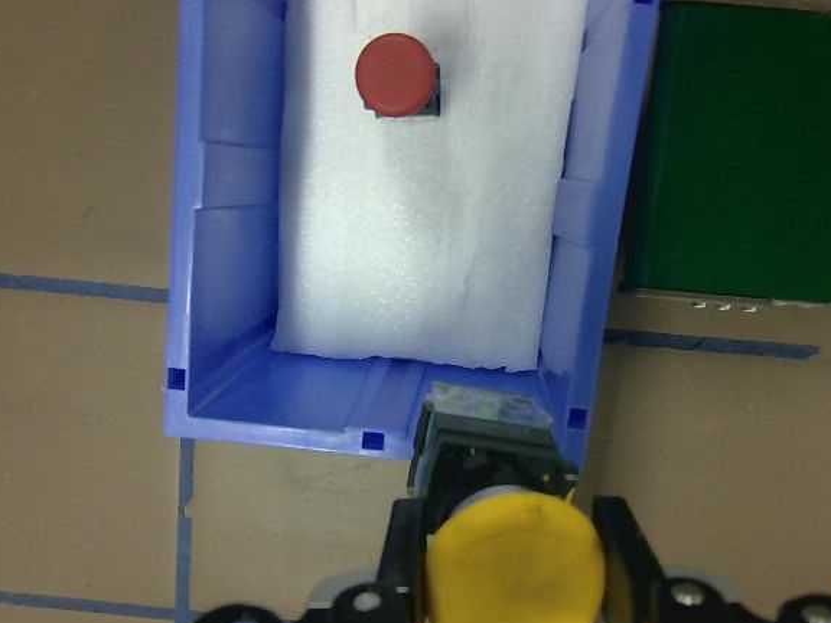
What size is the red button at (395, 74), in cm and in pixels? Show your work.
Physical span ≈ 3.7 cm
Endpoints: (395, 33), (395, 116)
Apparent span = 116 - 33 = 83 px
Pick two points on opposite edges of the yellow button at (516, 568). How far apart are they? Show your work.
Physical span ≈ 3.5 cm
Endpoints: (426, 568), (603, 568)
Apparent span = 603 - 426 = 177 px
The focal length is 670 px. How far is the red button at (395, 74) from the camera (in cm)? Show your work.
Depth = focal length * physical span / apparent span = 670 * 3.7 / 83 = 29.9 cm
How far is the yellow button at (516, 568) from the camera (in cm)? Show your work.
Depth = focal length * physical span / apparent span = 670 * 3.5 / 177 = 13.2 cm
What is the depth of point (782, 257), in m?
0.366
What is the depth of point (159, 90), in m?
0.424
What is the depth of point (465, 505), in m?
0.134
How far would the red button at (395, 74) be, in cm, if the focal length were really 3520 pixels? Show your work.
Depth = focal length * physical span / apparent span = 3520 * 3.7 / 83 = 156.9 cm
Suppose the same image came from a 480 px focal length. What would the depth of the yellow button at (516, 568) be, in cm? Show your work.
Depth = focal length * physical span / apparent span = 480 * 3.5 / 177 = 9.5 cm
